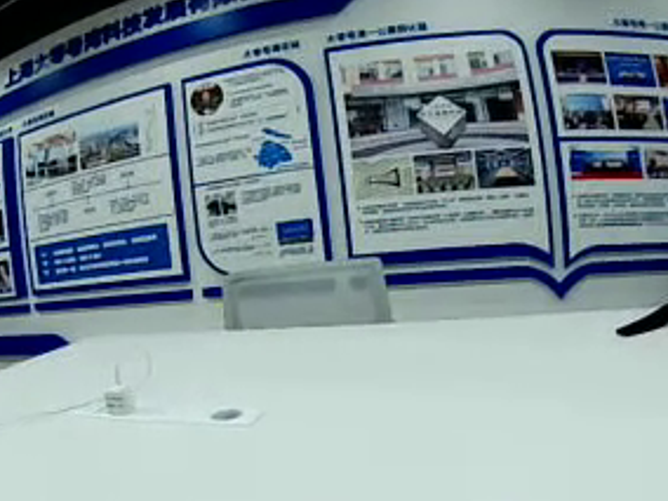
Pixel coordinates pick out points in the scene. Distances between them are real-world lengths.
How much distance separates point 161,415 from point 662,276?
2.319m

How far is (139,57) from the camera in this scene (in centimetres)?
247.9

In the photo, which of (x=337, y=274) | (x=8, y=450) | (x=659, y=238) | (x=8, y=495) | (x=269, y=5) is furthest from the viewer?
(x=269, y=5)

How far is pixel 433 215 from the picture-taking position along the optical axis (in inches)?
88.63

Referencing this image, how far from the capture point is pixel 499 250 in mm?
2200

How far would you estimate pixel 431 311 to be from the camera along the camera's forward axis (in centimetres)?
229.0

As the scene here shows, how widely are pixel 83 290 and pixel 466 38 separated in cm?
249.8

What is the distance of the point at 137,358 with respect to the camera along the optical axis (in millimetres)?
988

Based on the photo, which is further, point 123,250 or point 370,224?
point 123,250

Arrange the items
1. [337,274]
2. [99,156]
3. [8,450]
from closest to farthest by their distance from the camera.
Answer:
[8,450] → [337,274] → [99,156]

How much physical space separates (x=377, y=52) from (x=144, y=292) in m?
1.750

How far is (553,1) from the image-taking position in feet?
6.720

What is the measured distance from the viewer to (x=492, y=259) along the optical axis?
2.212 metres

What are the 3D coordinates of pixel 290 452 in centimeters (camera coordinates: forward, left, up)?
(49.4, 4.4, -21.4)

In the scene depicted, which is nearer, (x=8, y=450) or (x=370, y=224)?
(x=8, y=450)

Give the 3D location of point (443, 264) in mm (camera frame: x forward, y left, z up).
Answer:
(2258, -507, -59)

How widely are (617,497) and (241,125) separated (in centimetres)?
233.1

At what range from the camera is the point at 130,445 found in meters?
0.527

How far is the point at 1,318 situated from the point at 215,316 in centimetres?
168.8

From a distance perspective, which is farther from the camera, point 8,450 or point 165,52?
point 165,52

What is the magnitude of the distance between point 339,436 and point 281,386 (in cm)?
21.6

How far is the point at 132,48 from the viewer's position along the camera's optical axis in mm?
2487

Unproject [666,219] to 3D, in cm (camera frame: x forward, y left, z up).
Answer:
(200.7, -161.7, 19.5)
